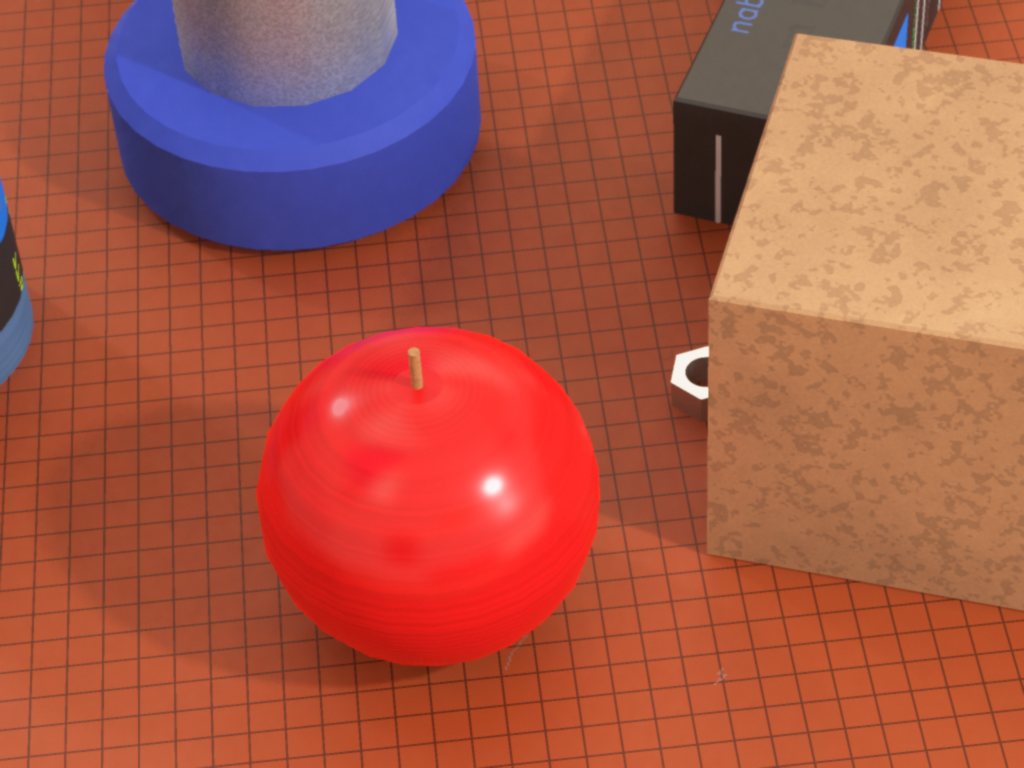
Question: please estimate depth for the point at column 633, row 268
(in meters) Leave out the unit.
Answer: 0.696

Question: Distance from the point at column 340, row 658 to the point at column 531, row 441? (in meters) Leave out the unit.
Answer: 0.077

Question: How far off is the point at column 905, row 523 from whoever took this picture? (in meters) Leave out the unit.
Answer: 0.600

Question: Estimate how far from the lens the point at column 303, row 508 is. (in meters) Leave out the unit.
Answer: 0.570

